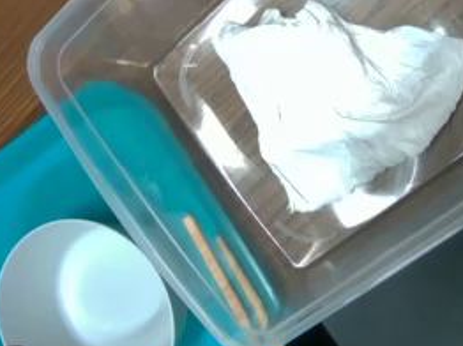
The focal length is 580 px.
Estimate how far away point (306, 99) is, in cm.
31.4
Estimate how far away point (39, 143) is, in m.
0.383
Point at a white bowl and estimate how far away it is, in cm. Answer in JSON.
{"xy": [85, 308], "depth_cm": 38.7}
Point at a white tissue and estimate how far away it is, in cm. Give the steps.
Location: (352, 87)
Edge pixels: (257, 123), (453, 38)
Apparent span = √((453 − 257)² + (123 − 38)²) = 214 px
Real span ≈ 12.0 cm
Distance from the camera = focal length × real span ÷ apparent span = 580 × 12.0 ÷ 214 = 32.5 cm
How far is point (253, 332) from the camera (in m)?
0.274
